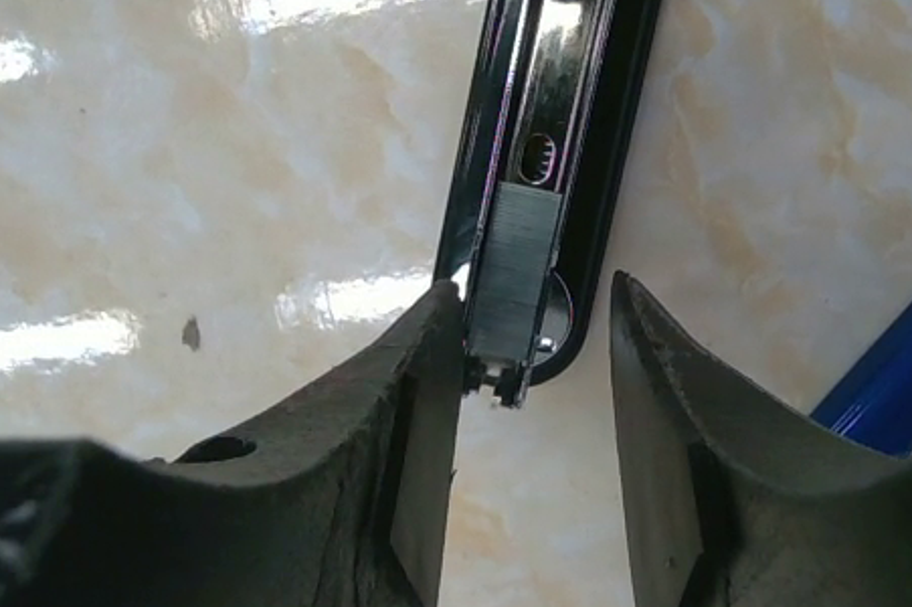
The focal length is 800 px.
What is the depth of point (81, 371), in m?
0.198
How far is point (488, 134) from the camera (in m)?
0.150
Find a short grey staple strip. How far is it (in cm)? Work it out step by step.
Location: (516, 276)
Endpoints: (494, 363), (530, 186)
Apparent size = √((530 - 494)² + (363 - 186)²) = 181 px
True size ≈ 3.5 cm
Depth = focal length × true size / apparent size = 800 × 3.5 / 181 = 15.5 cm
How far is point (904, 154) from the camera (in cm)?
16.8
